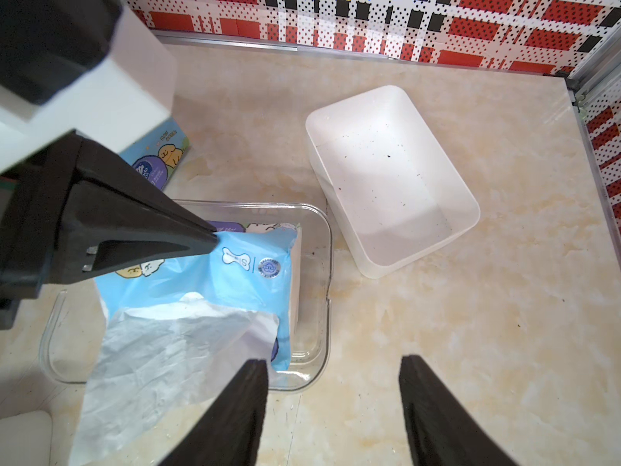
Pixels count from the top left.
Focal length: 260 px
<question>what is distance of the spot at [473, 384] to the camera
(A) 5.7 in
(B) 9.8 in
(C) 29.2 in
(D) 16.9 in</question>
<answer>B</answer>
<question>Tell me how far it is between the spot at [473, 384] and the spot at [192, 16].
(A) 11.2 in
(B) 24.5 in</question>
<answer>B</answer>
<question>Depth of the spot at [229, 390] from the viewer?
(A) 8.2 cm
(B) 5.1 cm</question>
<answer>A</answer>
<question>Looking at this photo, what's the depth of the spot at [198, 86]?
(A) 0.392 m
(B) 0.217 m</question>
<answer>A</answer>
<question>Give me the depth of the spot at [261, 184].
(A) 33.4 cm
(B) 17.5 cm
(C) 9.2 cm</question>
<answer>A</answer>
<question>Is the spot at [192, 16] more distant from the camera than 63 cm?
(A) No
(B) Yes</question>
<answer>A</answer>
